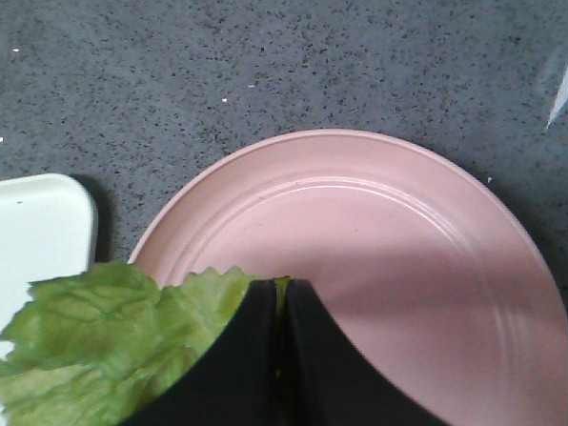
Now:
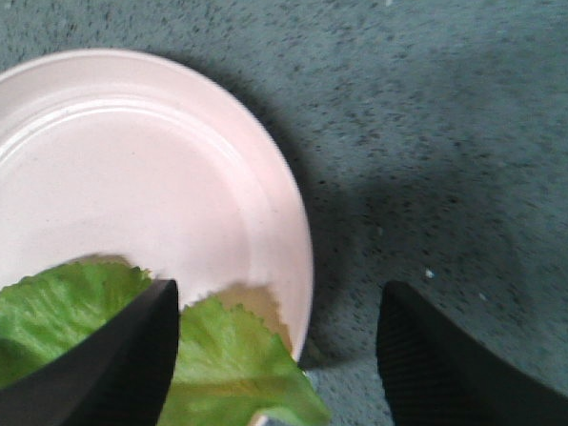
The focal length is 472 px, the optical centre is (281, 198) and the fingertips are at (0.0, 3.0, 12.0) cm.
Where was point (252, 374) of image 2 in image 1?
out of view
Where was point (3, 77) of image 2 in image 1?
[254, 147]
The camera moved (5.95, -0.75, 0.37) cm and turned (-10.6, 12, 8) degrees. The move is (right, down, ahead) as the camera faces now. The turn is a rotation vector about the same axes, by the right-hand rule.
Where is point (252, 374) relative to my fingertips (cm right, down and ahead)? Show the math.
Match in image 1: out of view, so can't triangulate
Depth ≈ 19.7 cm
Right of the camera = (x - centre x) × depth / focal length = (252 - 281) × 19.7 / 472 = -1.2 cm
Down from the camera = (y - centre y) × depth / focal length = (374 - 198) × 19.7 / 472 = 7.3 cm
From the fingertips = (right, down, depth) - fingertips = (-1.2, 7.3, 19.7) - (0.0, 3.0, 12.0) = (-1.2, 4.3, 7.7) cm
Between the fingers? no
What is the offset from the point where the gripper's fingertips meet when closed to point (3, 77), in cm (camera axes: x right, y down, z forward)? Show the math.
Match in image 1: (254, 147)
Lens distortion: small
Corrected for the turn = (254, 147) rotated by (10.6, -12, -8) degrees = (135, 64)
Shift in x = 135 - 3 = 132 px
Pixels from centre = 135 - 281 = -146 px
Depth = (focal length × move right - pixels from centre × move ahead) / shift = (472 × 5.95 - (-146) × 0.37) / 132 = (2808.4 - (-54.02)) / 132 = 2862.42 / 132 = 21.7 cm
Right of the camera = (x - centre x) × depth / focal length = (3 - 281) × 21.7 / 472 = -12.8 cm
Down from the camera = (y - centre y) × depth / focal length = (77 - 198) × 21.7 / 472 = -5.6 cm
From the fingertips = (right, down, depth) - fingertips = (-12.8, -5.6, 21.7) - (0.0, 3.0, 12.0) = (-12.8, -8.6, 9.7) cm
Between the fingers? no
